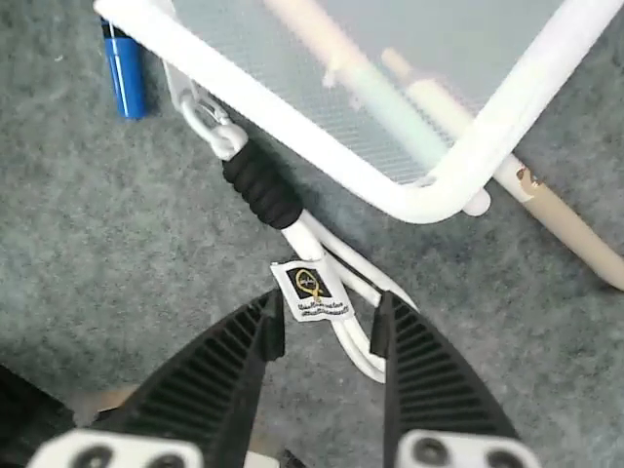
Operator: From the camera, how far is the spot at pixel <265, 50>?
Robot: 153 millimetres
Operator: Could you check which is nearer to the camera, the black sleeve located at <262, 186> or the spot at pixel <445, 375>?
Robot: The spot at pixel <445, 375>
Operator: How far is the beige pencil located at <565, 219> from where the picture was taken?
Robot: 170 millimetres
Operator: Quick one: how much further out is the spot at pixel <396, 291> than the spot at pixel <248, 197>?
Robot: 26 millimetres
Operator: What's the distance to the spot at pixel <372, 285> from the camera position?
Robot: 182 millimetres
Operator: Distance of the spot at pixel <190, 233> from camera < 100 millimetres?
Robot: No
Operator: What depth does the camera see the spot at pixel <181, 118> at?
Robot: 161 millimetres
Operator: what is distance between the spot at pixel <248, 197> and the black sleeve located at <262, 186>
Robot: 7 millimetres
